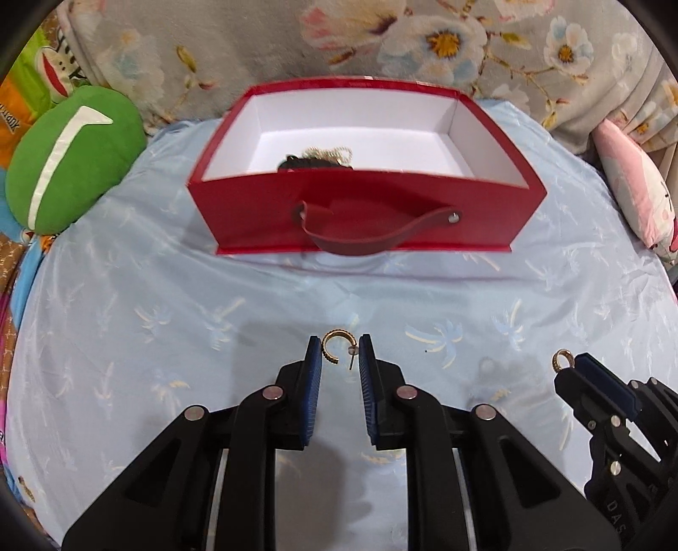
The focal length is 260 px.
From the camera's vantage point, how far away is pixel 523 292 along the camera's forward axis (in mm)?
224

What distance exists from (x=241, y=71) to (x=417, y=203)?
43.7cm

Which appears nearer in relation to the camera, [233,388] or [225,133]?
[233,388]

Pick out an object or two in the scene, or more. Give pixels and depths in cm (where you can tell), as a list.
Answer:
- pink pillow (636,191)
- red strap handle (373,242): 19.0 cm
- green cushion (72,157)
- pale beaded chain (329,154)
- pale blue bed sheet (127,339): 19.1 cm
- gold hoop earring (332,350)

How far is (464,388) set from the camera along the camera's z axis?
0.578ft

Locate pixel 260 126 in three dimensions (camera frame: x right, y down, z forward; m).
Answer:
(-0.126, -0.239, 0.359)

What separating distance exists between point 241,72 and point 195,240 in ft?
1.177

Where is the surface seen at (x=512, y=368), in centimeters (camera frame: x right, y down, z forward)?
(15.3, 8.2, 18.1)

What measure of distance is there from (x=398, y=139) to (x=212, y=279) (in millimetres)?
328

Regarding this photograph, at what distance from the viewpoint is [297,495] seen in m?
0.133

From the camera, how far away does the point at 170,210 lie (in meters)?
0.289

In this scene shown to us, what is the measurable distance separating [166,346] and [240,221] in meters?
0.133

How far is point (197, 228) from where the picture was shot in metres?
0.270

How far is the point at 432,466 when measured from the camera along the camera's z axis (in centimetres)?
4.8

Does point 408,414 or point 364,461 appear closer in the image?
point 408,414

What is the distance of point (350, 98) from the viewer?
1.072ft

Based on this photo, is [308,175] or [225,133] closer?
[308,175]

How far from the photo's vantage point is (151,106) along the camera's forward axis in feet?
1.187
